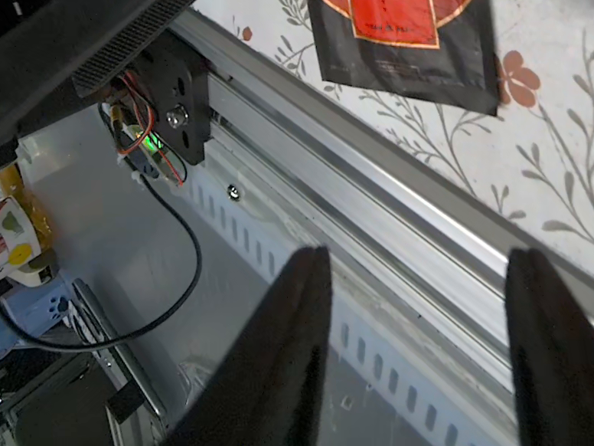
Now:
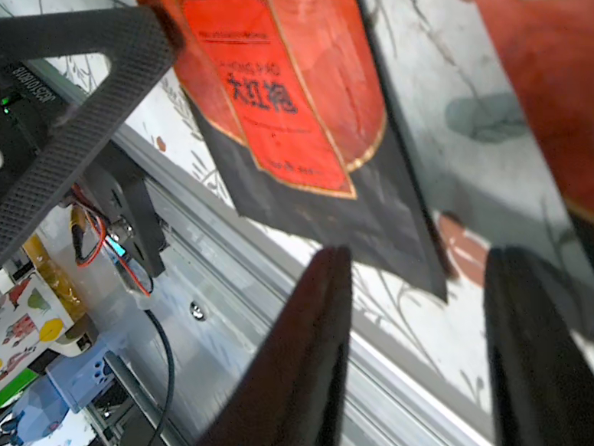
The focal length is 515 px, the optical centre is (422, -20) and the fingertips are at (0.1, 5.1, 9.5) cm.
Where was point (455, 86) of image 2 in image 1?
out of view
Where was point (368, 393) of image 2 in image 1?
[397, 238]
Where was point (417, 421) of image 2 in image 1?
[441, 254]
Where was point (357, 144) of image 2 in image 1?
[451, 5]
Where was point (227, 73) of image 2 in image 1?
out of view
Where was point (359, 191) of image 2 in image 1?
[442, 42]
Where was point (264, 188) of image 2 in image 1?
[355, 52]
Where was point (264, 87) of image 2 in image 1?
out of view
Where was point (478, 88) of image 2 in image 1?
out of view
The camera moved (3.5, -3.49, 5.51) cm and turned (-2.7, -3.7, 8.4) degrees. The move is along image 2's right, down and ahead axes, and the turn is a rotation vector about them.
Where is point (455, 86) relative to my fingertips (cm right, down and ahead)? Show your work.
Same point in image 1: out of view, so can't triangulate
Estimated depth: about 8.7 cm
Right of the camera = (x - centre x) * depth / focal length = (455 - 422) * 8.7 / 515 = 0.6 cm
Down from the camera = (y - centre y) * depth / focal length = (86 - (-20)) * 8.7 / 515 = 1.8 cm
Offset = (right, down, depth) - fingertips = (0.6, 1.8, 8.7) - (0.1, 5.1, 9.5) = (0.5, -3.3, -0.8) cm
Would the fingertips close on that exact spot? no
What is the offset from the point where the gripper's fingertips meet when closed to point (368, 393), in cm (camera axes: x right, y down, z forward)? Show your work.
Same point in image 1: (397, 238)
Lens distortion: small
Without the rotation = (397, 238) rotated by (2.7, 3.7, -8.4) degrees = (466, 207)
Disparity in y = 207 - 393 = -186 px
Pixels from centre = 207 - (-20) = 227 px
Depth = (focal length * move down - pixels from centre * move ahead) / disparity = (515 * (-3.49) - 227 * 5.51) / (-186) = (-1797.35 - 1250.77) / (-186) = -3048.12 / (-186) = 16.4 cm
Right of the camera: about -1.7 cm
Down from the camera: about 12.3 cm
Offset = (right, down, depth) - fingertips = (-1.7, 12.3, 16.4) - (0.1, 5.1, 9.5) = (-1.8, 7.2, 6.9) cm
Would the fingertips close on that exact spot? no
